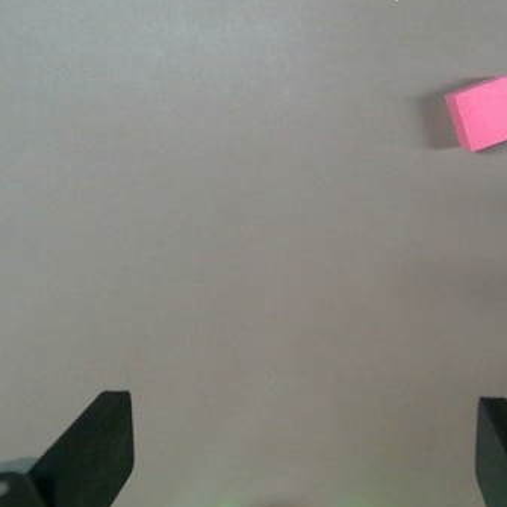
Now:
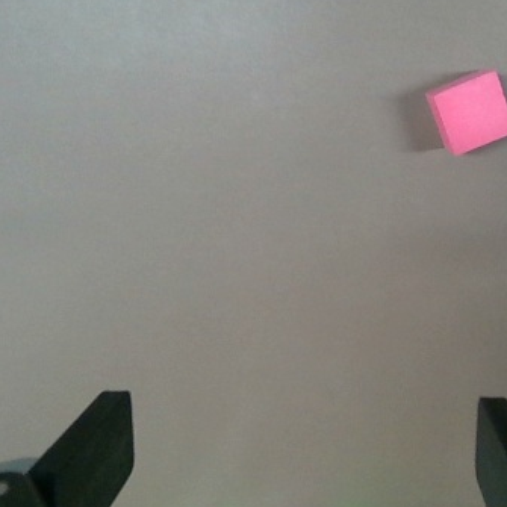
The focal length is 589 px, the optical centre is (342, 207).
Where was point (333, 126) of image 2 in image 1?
[358, 122]
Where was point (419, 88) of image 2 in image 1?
[440, 90]
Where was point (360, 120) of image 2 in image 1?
[384, 117]
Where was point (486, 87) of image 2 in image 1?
[502, 89]
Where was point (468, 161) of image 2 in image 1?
[483, 159]
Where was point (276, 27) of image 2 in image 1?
[310, 28]
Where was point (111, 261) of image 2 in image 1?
[140, 241]
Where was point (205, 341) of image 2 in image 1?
[224, 322]
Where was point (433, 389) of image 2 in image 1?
[440, 377]
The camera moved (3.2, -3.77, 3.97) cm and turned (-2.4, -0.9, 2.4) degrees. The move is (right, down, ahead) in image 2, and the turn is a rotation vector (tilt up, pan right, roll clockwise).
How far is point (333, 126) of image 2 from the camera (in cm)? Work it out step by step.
In image 1: (358, 122)
Lens distortion: small
Corrected for the turn = (358, 122) rotated by (2.4, 0.9, -2.4) degrees = (363, 96)
Disparity in x = 363 - 333 = 30 px
Pixels from centre = 363 - 342 = 21 px
Depth = (focal length * move right - pixels from centre * move ahead) / disparity = (589 * 3.2 - 21 * 3.97) / 30 = (1884.8 - 83.37) / 30 = 1801.43 / 30 = 60.0 cm
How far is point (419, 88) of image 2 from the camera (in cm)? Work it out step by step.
In image 1: (440, 90)
Lens distortion: small
Corrected for the turn = (440, 90) rotated by (2.4, 0.9, -2.4) degrees = (445, 60)
Disparity in y = 60 - 88 = -28 px
Pixels from centre = 60 - 207 = -147 px
Depth = (focal length * move down - pixels from centre * move ahead) / disparity = (589 * (-3.77) - (-147) * 3.97) / (-28) = (-2220.53 - (-583.59)) / (-28) = -1636.94 / (-28) = 58.5 cm
